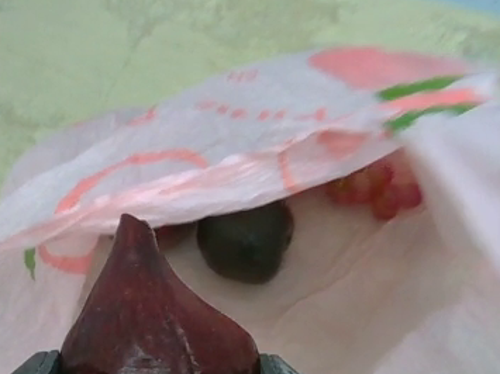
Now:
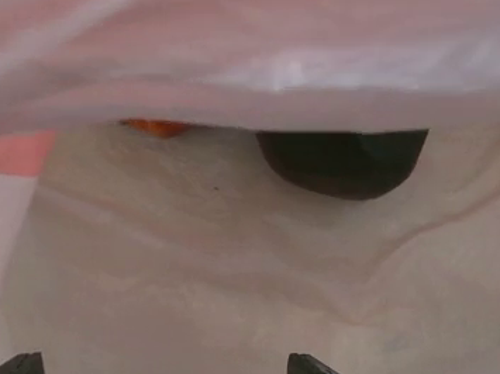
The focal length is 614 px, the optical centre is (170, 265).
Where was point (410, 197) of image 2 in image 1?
[294, 281]
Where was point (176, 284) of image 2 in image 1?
hidden
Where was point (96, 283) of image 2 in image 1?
hidden
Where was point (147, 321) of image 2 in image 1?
hidden
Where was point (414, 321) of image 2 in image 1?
[301, 349]
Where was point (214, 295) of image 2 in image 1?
hidden
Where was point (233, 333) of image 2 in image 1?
hidden
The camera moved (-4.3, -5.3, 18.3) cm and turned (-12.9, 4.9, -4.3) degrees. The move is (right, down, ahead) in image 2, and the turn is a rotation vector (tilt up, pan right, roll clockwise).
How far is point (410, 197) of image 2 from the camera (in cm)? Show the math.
In image 1: (294, 281)
Lens distortion: small
Corrected for the turn = (294, 281) rotated by (12.9, -4.9, 4.3) degrees = (245, 149)
Shift in x = 245 − 410 = -165 px
Pixels from centre = 245 − 170 = 75 px
Depth = (focal length × move right − pixels from centre × move ahead) / shift = (614 × (-4.3) − 75 × 18.3) / (-165) = (-2640.2 − 1372.5) / (-165) = -4012.7 / (-165) = 24.3 cm
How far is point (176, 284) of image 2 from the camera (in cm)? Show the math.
In image 1: hidden, so can't triangulate
Estimated depth ≈ 24.5 cm
